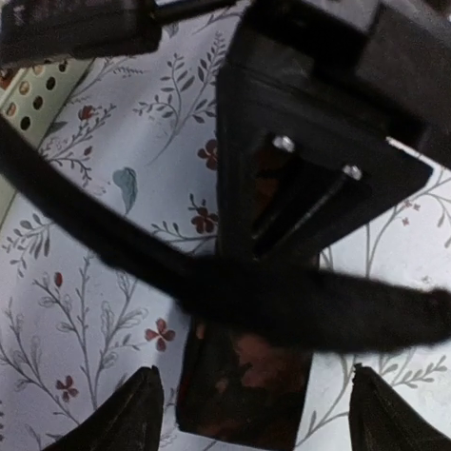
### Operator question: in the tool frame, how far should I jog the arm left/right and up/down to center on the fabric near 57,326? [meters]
left by 0.103 metres; down by 0.024 metres

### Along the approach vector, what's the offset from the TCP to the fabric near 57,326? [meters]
0.041 metres

